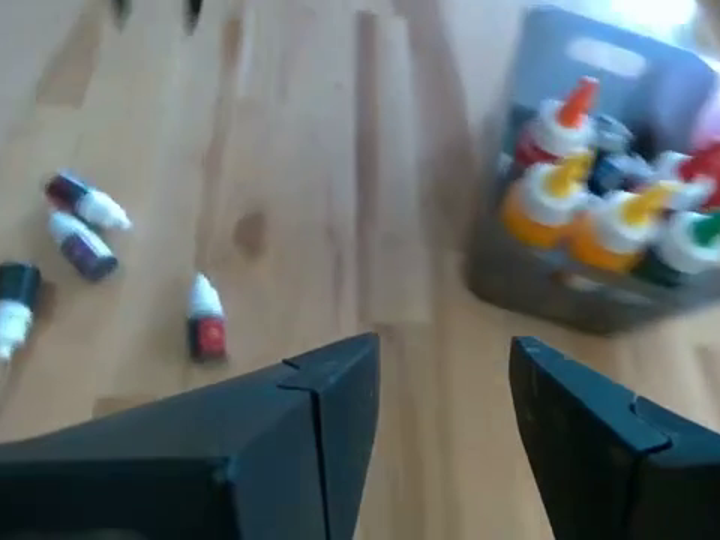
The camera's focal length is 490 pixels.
Seen from the camera, point <588, 417> lies at a depth of 0.067 m.
Point <245, 93> is at a depth of 0.355 m.
The estimated depth of point <369, 261> from the camera is 0.306 m.
Point <294, 227> is at a depth of 0.311 m.
